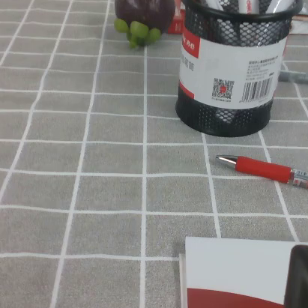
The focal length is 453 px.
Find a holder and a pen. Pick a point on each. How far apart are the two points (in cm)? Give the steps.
Holder: pixel (235, 72), depth ~ 34.2 cm
Pen: pixel (306, 178), depth ~ 33.2 cm
Gap in the image plane ~ 9.4 cm
Depth gap = 34.2 - 33.2 = 1.0 cm
Straight-line distance = sqrt(gap in the image plane**2 + depth gap**2) = sqrt(9.4**2 + 1.0**2) = 9.5 cm
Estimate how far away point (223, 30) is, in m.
0.324
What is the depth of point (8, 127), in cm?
37.8
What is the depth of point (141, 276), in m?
0.269
